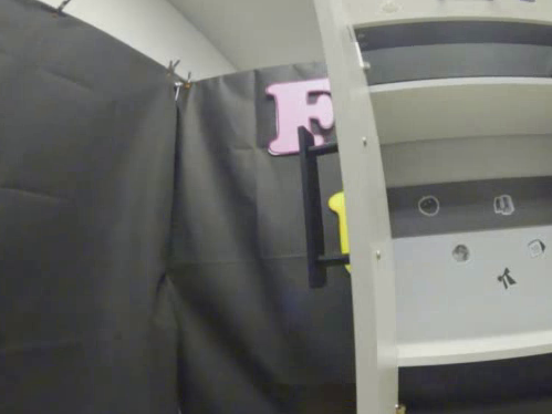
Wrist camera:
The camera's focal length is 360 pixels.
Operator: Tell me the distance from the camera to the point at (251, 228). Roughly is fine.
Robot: 101 cm
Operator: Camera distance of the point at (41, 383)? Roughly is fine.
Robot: 55 cm
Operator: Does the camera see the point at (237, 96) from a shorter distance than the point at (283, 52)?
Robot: yes
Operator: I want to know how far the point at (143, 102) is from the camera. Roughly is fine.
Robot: 116 cm
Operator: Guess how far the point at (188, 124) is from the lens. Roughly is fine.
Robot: 123 cm
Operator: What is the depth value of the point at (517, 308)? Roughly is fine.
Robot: 60 cm
